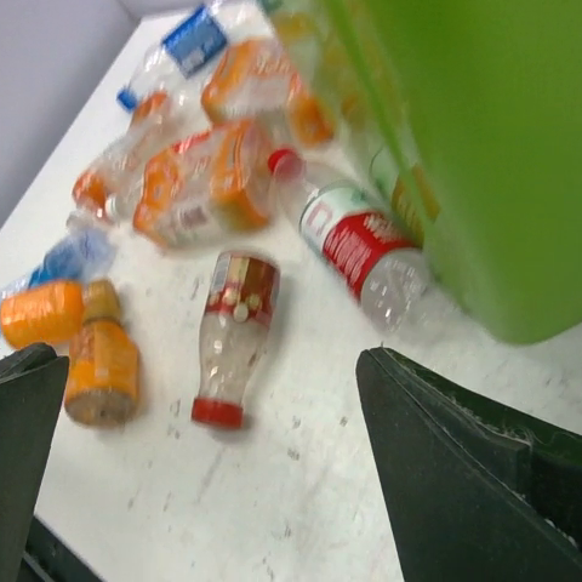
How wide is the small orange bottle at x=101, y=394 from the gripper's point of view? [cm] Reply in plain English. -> Edge to edge, the small orange bottle at x=101, y=394 spans 6.3 cm.
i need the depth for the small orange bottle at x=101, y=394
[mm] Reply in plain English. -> From where the picture was taken, the small orange bottle at x=101, y=394 is about 451 mm away.
